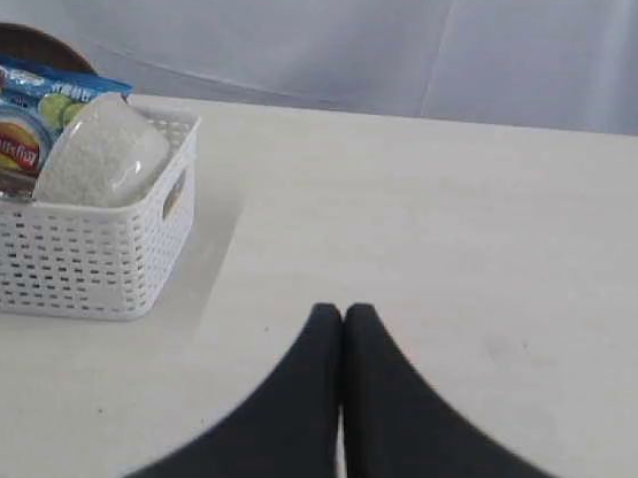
[request] Say whether point [24, 61] is located less than 700 mm from the camera that shot this.
[reply] Yes.
[request] Can you measure point [24, 61] to point [444, 214] (millimetres)? Leave out the unit.
[reply] 346
[request] farther from camera: point [581, 468] than point [547, 374]?
[reply] No.
[request] I'm trying to figure out if point [498, 276] or point [444, 214] is closer to the camera. Which?
[reply] point [498, 276]
[request] What's the z-distance of point [236, 432] from the camera (millimetres)? Leave out the unit.
[reply] 70
[request] How distant is point [236, 432] from point [554, 348] (millimetres)? Leave out the unit.
[reply] 350
